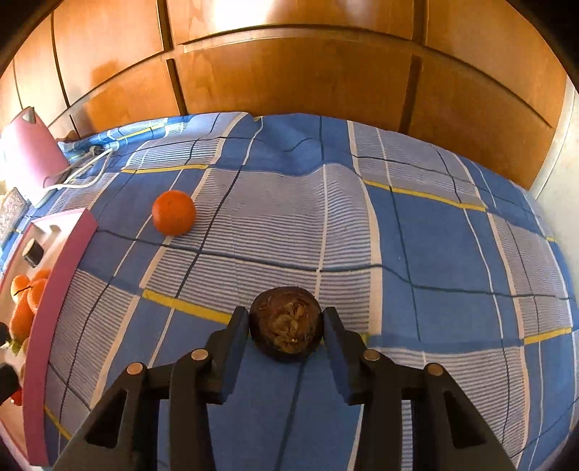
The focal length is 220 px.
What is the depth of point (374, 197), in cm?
19.6
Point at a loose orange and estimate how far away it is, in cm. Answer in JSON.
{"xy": [174, 213], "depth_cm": 16.2}
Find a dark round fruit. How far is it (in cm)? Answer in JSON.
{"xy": [286, 332], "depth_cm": 11.0}
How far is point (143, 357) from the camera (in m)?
0.116
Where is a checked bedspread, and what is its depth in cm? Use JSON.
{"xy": [434, 254], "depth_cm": 15.8}
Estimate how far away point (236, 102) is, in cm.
30.5
